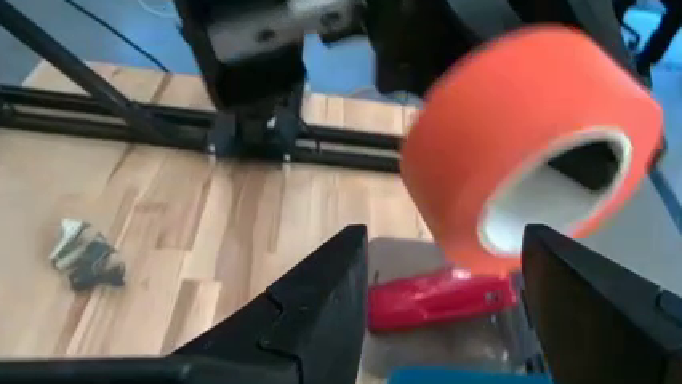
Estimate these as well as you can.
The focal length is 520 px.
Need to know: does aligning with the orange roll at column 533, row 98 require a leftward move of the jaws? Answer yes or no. no
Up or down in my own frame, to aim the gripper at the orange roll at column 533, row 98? up
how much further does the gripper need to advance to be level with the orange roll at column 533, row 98 ~11 mm
